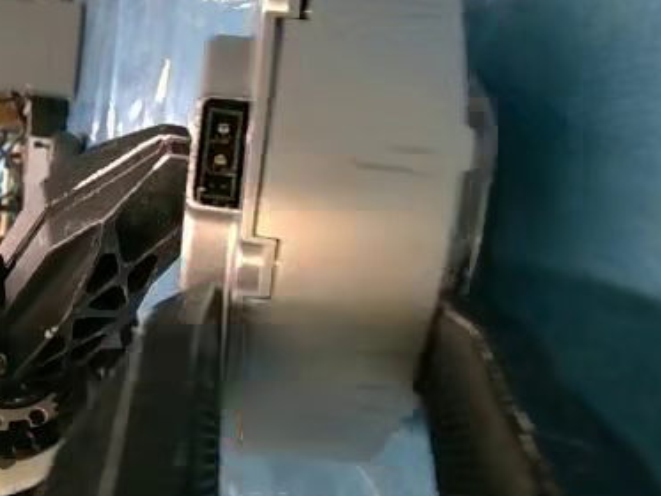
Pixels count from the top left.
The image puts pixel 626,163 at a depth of 0.100 metres.
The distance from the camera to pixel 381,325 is 0.089 metres.
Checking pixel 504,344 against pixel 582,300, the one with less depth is pixel 504,344.
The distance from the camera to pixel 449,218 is 0.087 metres.
